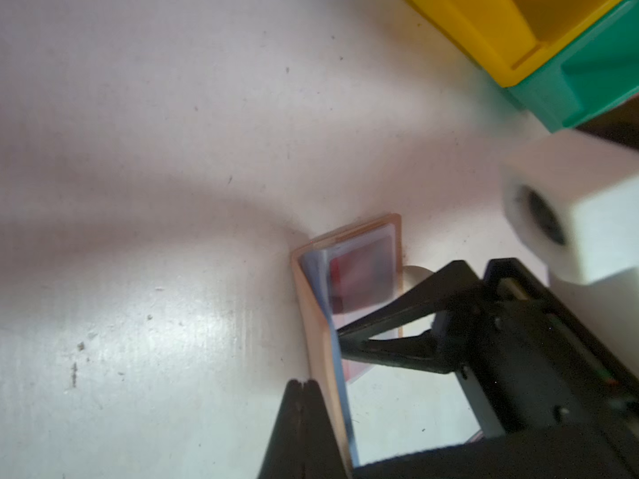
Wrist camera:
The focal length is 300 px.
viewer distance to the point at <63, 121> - 0.10 m
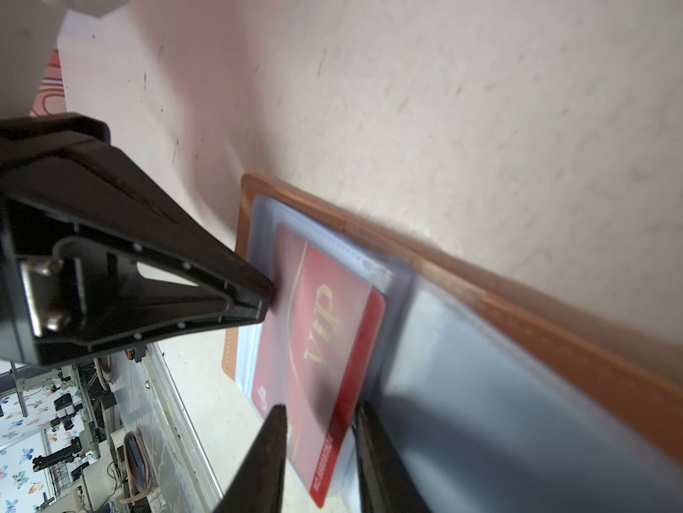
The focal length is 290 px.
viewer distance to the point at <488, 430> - 0.07 m
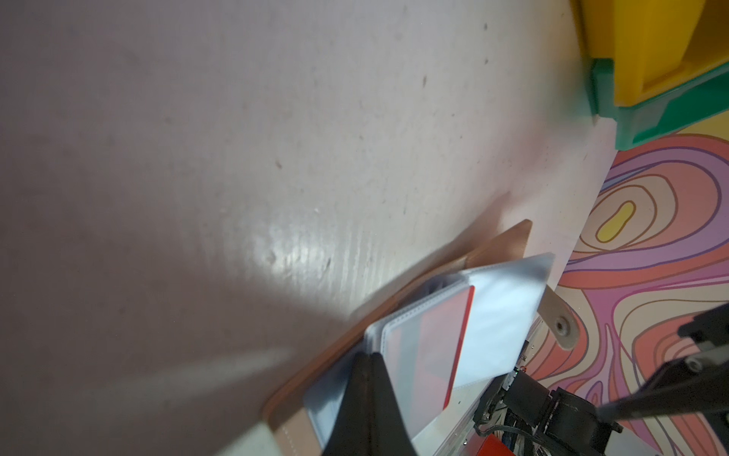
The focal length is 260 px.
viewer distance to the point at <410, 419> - 0.13 m
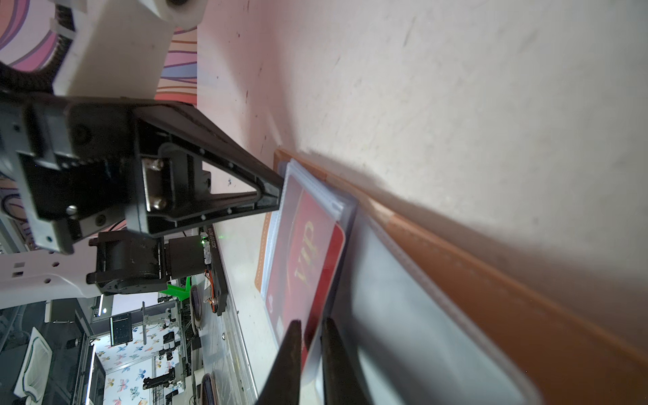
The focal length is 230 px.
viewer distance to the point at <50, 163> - 0.09 m
